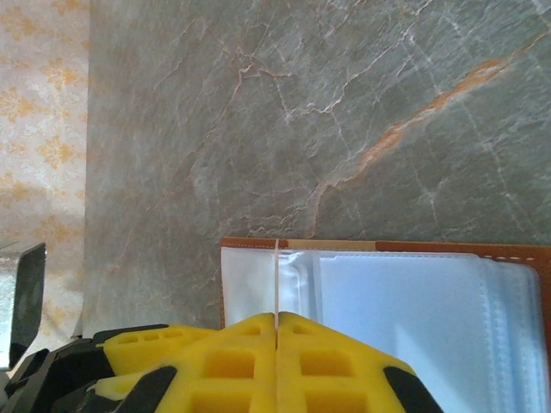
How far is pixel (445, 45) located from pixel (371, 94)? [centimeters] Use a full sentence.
Pixel (445, 45) and pixel (371, 94) sit about 2.8cm from each other.
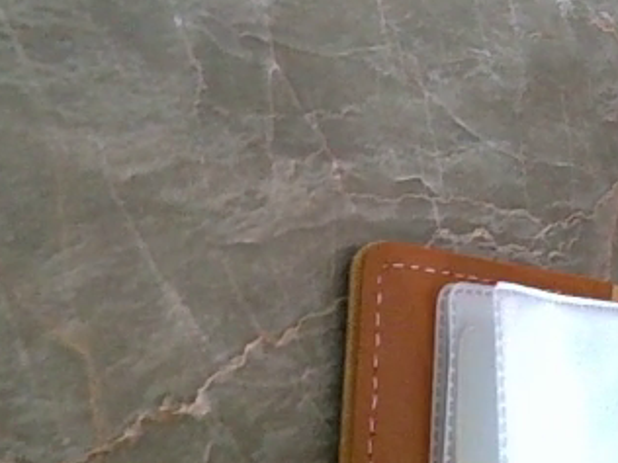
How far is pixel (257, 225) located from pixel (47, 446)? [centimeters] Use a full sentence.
Pixel (257, 225) and pixel (47, 446) sit about 3.7cm from each other.
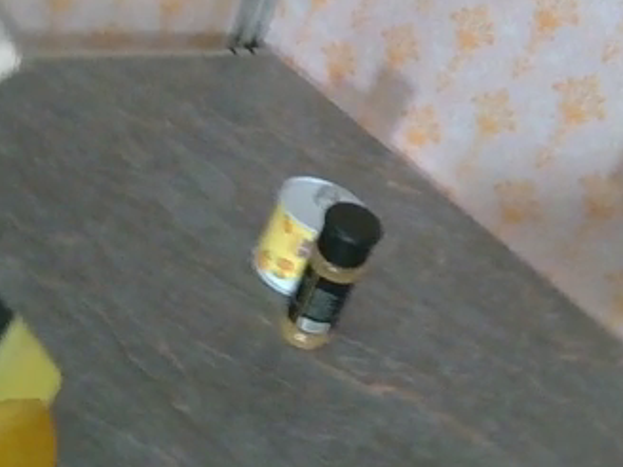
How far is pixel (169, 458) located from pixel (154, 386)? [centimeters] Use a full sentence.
Pixel (169, 458) and pixel (154, 386) sit about 5.0cm from each other.
